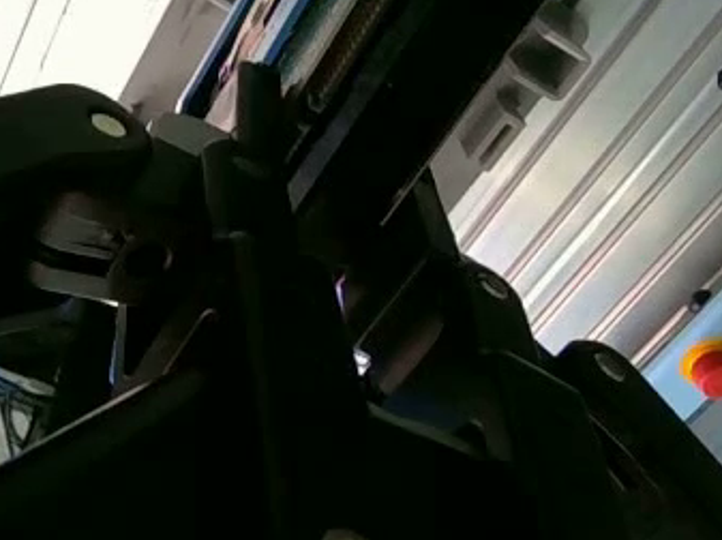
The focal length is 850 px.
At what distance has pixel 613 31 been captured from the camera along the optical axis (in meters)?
0.480

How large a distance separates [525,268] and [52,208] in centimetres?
48.6

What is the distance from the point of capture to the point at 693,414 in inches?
23.27

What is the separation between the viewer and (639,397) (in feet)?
0.398

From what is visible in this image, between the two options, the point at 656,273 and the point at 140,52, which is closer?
the point at 140,52

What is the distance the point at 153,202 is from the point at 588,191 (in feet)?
1.514

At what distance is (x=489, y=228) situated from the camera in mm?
547

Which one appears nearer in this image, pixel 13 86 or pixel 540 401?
pixel 540 401

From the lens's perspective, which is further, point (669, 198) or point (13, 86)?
point (669, 198)

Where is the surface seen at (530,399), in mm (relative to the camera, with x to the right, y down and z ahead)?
(19, 15, 101)

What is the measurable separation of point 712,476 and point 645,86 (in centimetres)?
42.6

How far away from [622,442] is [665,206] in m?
0.465

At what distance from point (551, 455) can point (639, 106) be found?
0.451m

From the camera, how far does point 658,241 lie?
56.2 cm

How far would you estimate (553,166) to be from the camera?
1.721ft

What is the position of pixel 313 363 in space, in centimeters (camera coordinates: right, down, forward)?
(-0.5, 0.9, 8.6)

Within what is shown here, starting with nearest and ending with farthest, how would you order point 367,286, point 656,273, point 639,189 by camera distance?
1. point 367,286
2. point 639,189
3. point 656,273

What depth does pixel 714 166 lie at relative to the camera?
0.534m

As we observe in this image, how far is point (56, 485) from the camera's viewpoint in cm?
6.8

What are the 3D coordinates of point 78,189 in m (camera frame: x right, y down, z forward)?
(-0.035, -0.010, 0.101)

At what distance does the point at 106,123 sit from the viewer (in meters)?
0.108

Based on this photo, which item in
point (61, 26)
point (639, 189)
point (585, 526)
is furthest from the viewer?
point (639, 189)
